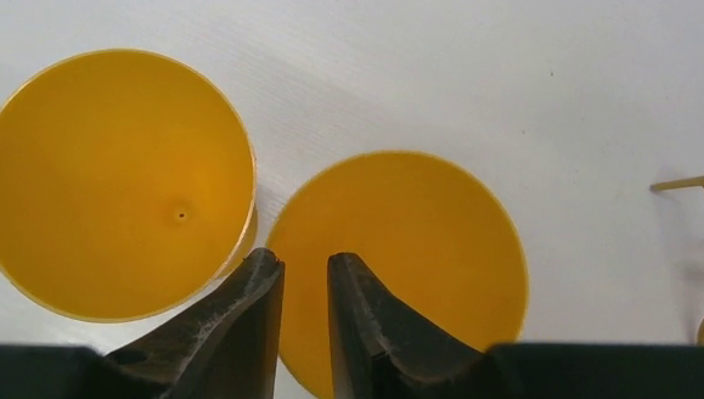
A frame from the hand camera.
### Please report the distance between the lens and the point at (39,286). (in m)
The depth is 0.147 meters.

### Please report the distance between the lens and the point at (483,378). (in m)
The depth is 0.037 meters.

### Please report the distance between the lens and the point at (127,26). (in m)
The depth is 0.312 meters.

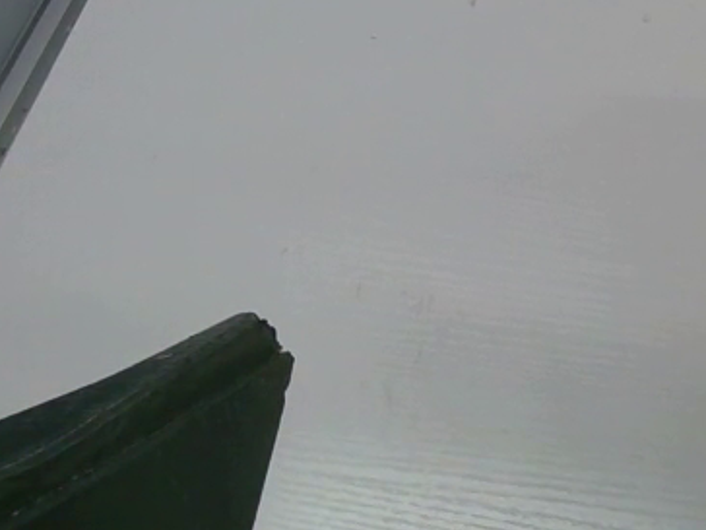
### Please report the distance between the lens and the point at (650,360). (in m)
The depth is 0.335 meters.

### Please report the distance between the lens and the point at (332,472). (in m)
The depth is 0.339 meters.

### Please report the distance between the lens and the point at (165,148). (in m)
The depth is 0.418 meters.

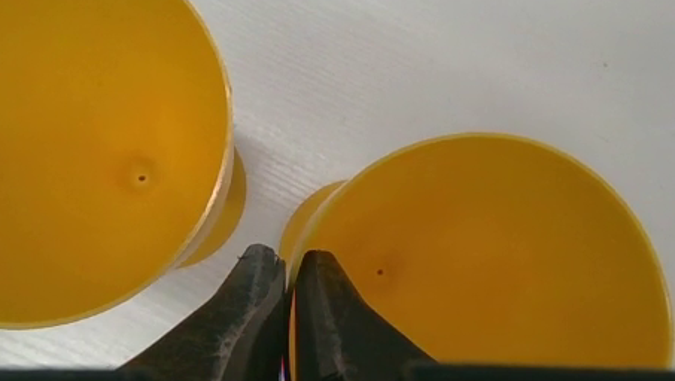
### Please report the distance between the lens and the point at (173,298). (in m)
The depth is 0.285 meters.

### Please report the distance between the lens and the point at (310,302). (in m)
The depth is 0.107 meters.

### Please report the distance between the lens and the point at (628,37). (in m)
The depth is 0.315 meters.

